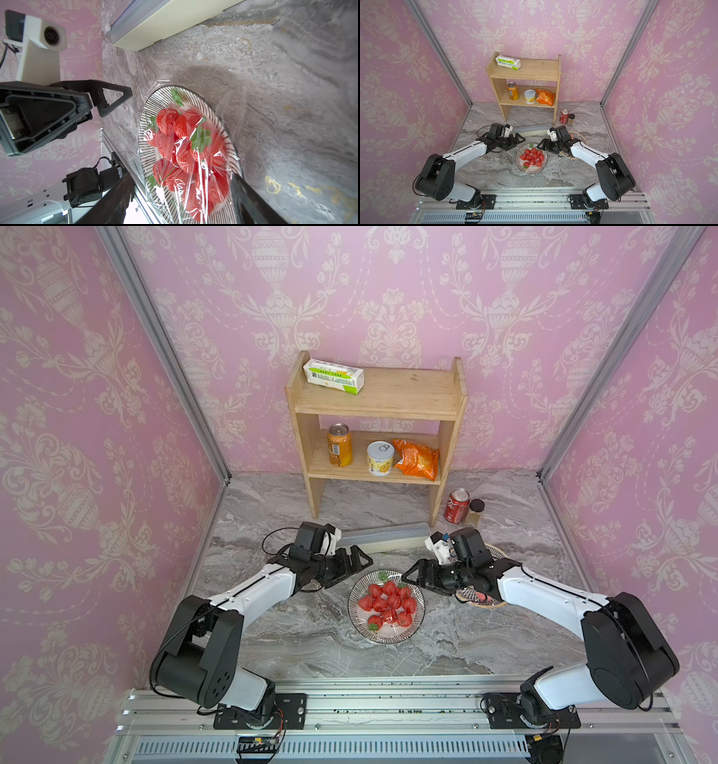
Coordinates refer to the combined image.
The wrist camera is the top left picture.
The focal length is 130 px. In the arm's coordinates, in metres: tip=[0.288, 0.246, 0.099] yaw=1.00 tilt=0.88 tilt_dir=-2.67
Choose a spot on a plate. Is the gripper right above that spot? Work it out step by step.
Plate: pixel (155, 101)
Where the gripper would land: (213, 161)
Offset right in the image ≈ -0.111 m
Offset up in the image ≈ 0.057 m
Image right, in the arm's axes = (cos(yaw), sin(yaw)) = (cos(1.00), sin(1.00)) = (0.540, 0.841)
Image up, in the arm's axes = (-sin(yaw), cos(yaw)) = (-0.841, 0.540)
Move = offset right × image right + offset up × image up = -0.111 × (0.540, 0.841) + 0.057 × (-0.841, 0.540) = (-0.108, -0.063) m
Target = tip + move = (0.288, 0.246) + (-0.108, -0.063) = (0.180, 0.183) m
Distance to move = √((-0.108)² + (-0.063)²) = 0.125 m
Lined up (within 0.02 m)? 0.125 ≥ 0.02, so no
